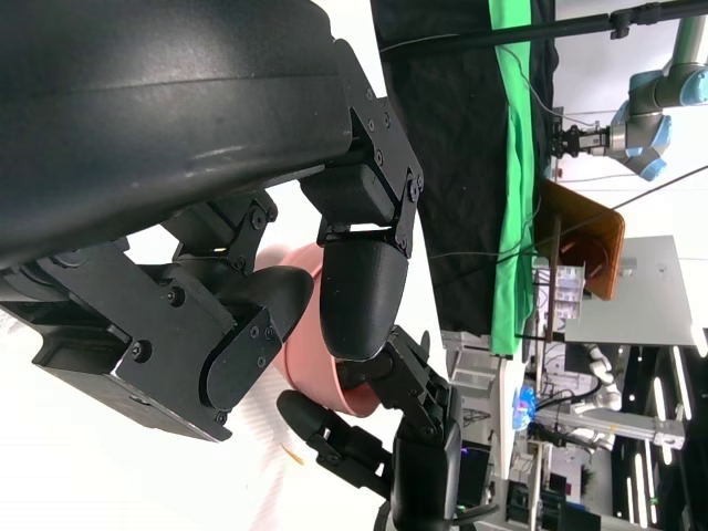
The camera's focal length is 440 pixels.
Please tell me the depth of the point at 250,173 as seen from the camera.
~7.4 cm
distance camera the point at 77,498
~20.8 cm
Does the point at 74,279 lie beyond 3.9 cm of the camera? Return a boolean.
true
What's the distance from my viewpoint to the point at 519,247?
~101.1 cm
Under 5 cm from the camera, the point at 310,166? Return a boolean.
false
